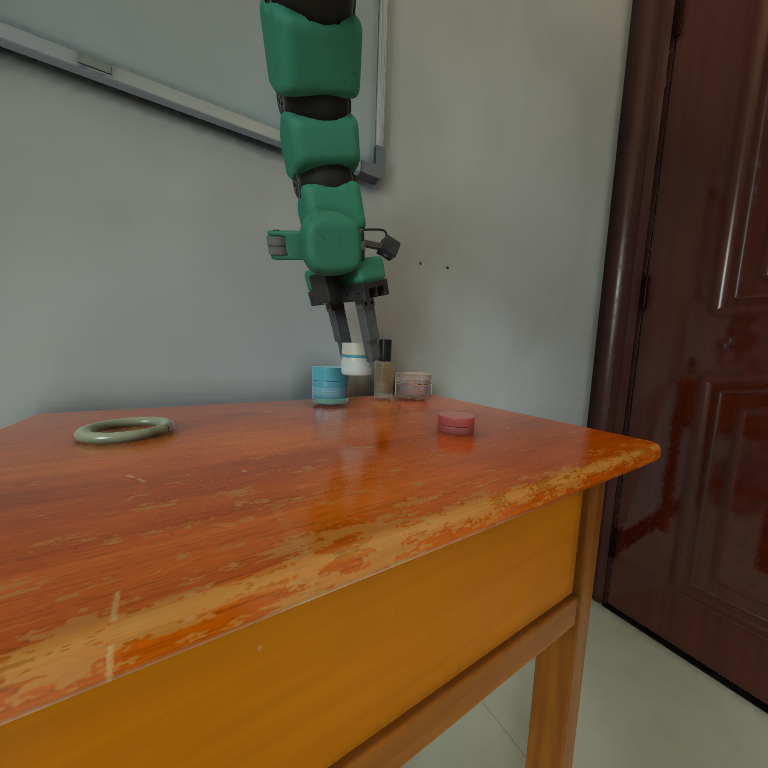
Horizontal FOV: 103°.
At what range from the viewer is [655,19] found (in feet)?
2.869

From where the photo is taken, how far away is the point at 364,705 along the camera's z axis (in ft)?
0.678

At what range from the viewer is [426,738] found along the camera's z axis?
23.3cm

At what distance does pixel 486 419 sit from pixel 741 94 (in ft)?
3.689

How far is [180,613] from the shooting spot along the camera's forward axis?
100mm

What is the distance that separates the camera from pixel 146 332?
409mm

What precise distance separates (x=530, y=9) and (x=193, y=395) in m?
1.128

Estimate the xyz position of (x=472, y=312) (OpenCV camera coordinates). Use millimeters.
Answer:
(212, -171, 718)

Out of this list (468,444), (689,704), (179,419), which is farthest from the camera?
(689,704)

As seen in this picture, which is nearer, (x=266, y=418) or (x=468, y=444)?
(x=468, y=444)

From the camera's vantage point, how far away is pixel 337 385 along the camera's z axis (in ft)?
1.543

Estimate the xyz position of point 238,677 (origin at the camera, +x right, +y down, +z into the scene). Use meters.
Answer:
(-0.077, 0.156, 0.160)

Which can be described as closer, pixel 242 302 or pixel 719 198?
pixel 242 302

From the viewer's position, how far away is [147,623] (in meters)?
0.096

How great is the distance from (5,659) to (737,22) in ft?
5.053

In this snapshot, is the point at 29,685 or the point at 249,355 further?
the point at 249,355

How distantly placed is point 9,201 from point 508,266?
2.814ft

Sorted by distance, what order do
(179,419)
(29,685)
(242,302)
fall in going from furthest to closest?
(242,302) → (179,419) → (29,685)

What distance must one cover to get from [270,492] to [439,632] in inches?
7.21

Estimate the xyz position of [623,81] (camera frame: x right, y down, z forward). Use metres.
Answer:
(0.753, -0.951, 0.942)

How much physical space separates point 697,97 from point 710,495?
1.078 metres

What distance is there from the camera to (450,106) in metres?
0.622

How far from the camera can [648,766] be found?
62.9 cm
